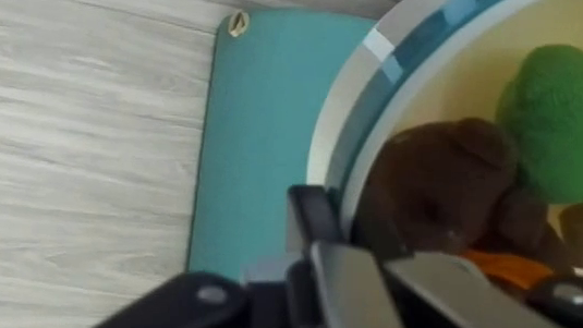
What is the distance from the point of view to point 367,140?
0.148m

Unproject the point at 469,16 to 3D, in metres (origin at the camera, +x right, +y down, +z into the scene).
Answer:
(0.031, -0.027, 0.148)

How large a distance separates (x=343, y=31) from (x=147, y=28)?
1.173 feet

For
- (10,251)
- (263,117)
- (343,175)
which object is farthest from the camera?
(263,117)

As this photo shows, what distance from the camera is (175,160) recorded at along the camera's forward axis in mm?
1478

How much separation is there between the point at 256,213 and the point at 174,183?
191 mm

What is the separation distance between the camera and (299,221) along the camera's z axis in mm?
152

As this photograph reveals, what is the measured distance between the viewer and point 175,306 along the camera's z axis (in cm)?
11.7

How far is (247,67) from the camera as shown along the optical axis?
1.441 metres

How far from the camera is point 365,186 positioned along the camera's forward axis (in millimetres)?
161

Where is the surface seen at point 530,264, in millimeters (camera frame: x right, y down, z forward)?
(52, 22, 188)

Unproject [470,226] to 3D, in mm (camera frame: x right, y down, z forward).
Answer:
(39, 14, 185)

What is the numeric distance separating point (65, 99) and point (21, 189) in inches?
6.80

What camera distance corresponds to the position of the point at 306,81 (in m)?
1.418

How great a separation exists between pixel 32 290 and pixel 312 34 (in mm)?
658

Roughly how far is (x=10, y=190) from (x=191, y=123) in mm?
369

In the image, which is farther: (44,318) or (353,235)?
(44,318)

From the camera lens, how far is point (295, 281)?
5.04 inches

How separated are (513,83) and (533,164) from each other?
0.062 ft

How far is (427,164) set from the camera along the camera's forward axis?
186 millimetres

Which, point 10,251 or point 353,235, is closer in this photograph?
point 353,235

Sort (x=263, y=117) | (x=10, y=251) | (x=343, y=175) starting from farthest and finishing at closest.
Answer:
(x=263, y=117), (x=10, y=251), (x=343, y=175)
